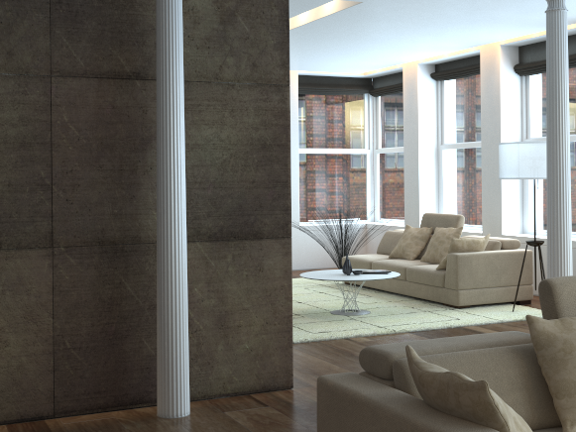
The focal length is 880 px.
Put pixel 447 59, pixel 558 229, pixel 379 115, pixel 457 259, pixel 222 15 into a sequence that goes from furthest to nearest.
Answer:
1. pixel 379 115
2. pixel 447 59
3. pixel 457 259
4. pixel 558 229
5. pixel 222 15

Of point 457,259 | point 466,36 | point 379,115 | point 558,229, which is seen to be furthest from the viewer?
point 379,115

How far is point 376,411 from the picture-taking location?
3151mm

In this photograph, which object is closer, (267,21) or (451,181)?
(267,21)

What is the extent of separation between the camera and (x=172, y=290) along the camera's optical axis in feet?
17.0

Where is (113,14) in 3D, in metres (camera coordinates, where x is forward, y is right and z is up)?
(5.28, -1.05, 1.22)

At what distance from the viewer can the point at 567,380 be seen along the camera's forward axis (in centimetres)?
345

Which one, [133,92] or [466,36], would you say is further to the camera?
[466,36]

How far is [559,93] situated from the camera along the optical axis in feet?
20.8

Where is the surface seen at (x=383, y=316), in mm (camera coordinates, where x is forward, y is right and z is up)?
(8699, 939, -989)

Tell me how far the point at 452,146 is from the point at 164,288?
774cm

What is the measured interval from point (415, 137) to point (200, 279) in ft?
24.3

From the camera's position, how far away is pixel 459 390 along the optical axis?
9.32 feet

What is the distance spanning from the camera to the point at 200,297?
5.57m

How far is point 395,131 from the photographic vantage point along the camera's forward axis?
1363 cm

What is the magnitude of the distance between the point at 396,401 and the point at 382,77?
11.0 meters

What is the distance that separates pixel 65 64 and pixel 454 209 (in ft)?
26.1

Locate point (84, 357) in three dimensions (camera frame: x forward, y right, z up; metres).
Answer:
(5.28, -1.20, -0.84)

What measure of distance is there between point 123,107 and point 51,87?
0.44 m

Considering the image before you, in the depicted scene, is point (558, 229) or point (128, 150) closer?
point (128, 150)

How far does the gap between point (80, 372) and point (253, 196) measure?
4.95ft

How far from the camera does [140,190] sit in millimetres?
5384

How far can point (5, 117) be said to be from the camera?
5.04 metres
